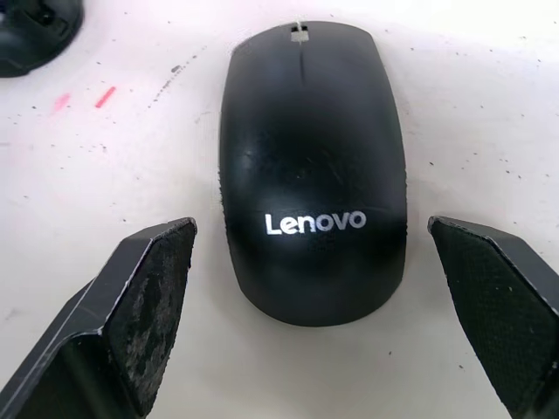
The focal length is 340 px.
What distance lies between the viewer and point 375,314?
3.77 inches

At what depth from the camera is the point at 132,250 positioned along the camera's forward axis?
71 millimetres

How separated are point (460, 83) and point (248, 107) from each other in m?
0.078

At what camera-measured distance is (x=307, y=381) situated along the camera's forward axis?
3.60 inches

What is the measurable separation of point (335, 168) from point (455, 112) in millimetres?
57

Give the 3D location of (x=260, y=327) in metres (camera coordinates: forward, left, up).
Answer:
(0.098, 0.005, -0.035)

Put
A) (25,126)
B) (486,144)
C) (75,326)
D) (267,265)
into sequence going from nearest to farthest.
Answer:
(75,326) < (267,265) < (486,144) < (25,126)

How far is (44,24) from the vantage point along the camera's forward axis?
0.479 ft

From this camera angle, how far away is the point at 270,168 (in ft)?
0.311

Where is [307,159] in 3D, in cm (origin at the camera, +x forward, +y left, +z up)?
(9.4, -0.8, 1.3)

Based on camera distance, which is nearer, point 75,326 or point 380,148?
point 75,326

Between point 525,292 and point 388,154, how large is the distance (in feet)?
0.161

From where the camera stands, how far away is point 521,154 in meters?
0.109

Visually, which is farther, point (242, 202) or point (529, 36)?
point (529, 36)

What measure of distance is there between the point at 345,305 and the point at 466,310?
29 millimetres

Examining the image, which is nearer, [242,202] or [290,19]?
[242,202]

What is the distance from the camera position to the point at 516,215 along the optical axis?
0.102 meters

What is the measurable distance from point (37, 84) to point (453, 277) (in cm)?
17.9

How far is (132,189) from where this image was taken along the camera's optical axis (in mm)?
122

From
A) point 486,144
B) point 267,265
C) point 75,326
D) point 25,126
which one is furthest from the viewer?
point 25,126

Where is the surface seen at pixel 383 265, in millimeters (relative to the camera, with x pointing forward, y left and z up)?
(92, -28, -16)

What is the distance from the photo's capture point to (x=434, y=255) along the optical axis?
0.099 meters
